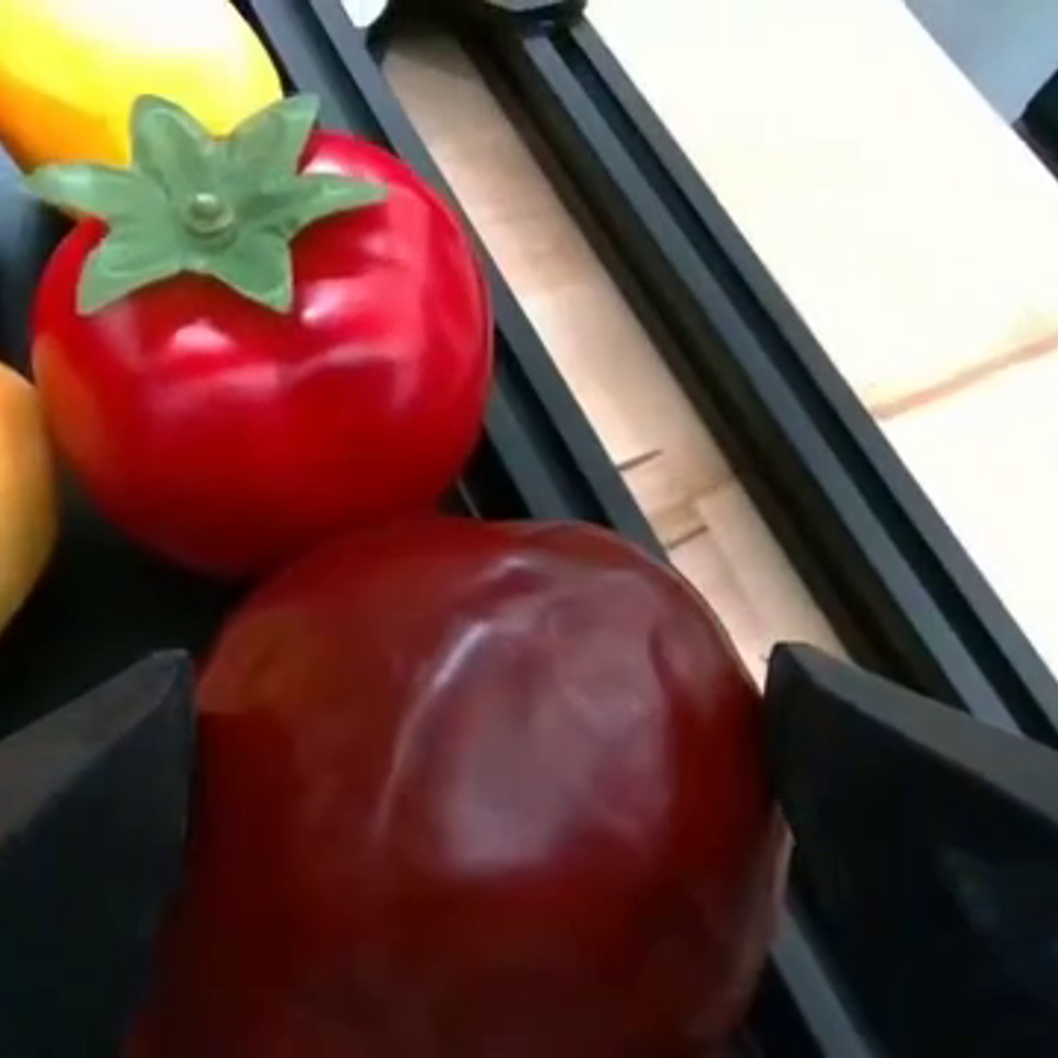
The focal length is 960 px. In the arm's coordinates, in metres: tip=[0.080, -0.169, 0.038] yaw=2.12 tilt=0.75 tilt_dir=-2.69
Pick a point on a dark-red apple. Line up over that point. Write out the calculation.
Dark-red apple: at (459, 780)
Where the gripper would land: (497, 693)
Offset right in the image ≈ -0.006 m
Offset up in the image ≈ -0.012 m
Image right, in the arm's axes = (cos(yaw), sin(yaw)) = (cos(2.12), sin(2.12)) = (-0.522, 0.853)
Image up, in the arm's axes = (-sin(yaw), cos(yaw)) = (-0.853, -0.522)
Move = offset right * image right + offset up * image up = -0.006 * (-0.522, 0.853) + (-0.012) * (-0.853, -0.522) = (0.013, 0.001) m
Target = tip + move = (0.080, -0.169) + (0.013, 0.001) = (0.093, -0.168) m
Distance to move = sqrt(0.013^2 + 0.001^2) = 0.013 m
Already lined up (within 0.02 m)? 0.013 < 0.02, so yes
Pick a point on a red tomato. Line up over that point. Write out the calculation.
Red tomato: at (257, 336)
Where the gripper would land: (497, 693)
Offset right in the image ≈ -0.030 m
Offset up in the image ≈ 0.045 m
Image right, in the arm's axes = (cos(yaw), sin(yaw)) = (cos(2.12), sin(2.12)) = (-0.522, 0.853)
Image up, in the arm's axes = (-sin(yaw), cos(yaw)) = (-0.853, -0.522)
Move = offset right * image right + offset up * image up = -0.030 * (-0.522, 0.853) + 0.045 * (-0.853, -0.522) = (-0.023, -0.049) m
Target = tip + move = (0.080, -0.169) + (-0.023, -0.049) = (0.057, -0.218) m
Distance to move = sqrt((-0.023)^2 + (-0.049)^2) = 0.054 m
Already lined up (within 0.02 m)? 0.054 >= 0.02, so no
